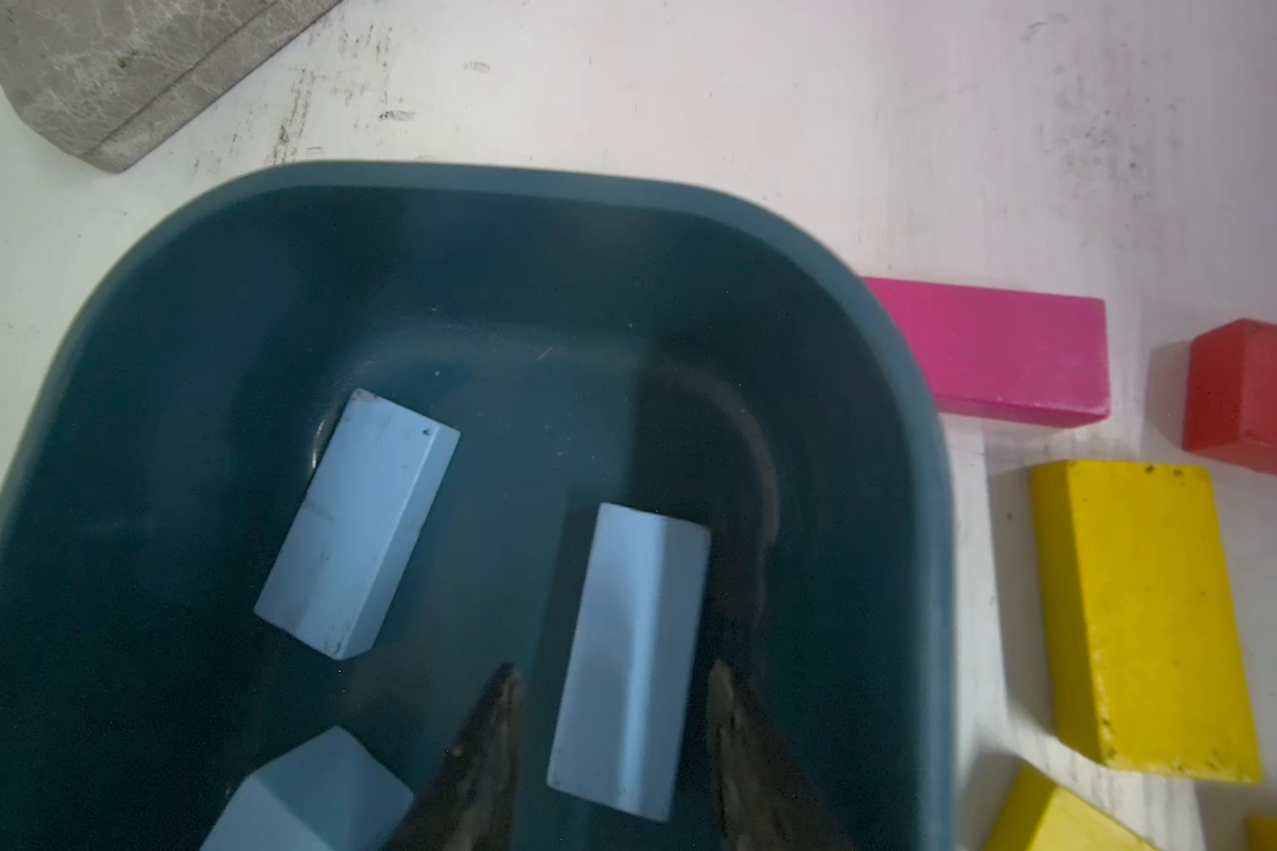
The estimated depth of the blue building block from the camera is 12.5 centimeters.
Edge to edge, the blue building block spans 2.9 centimeters.
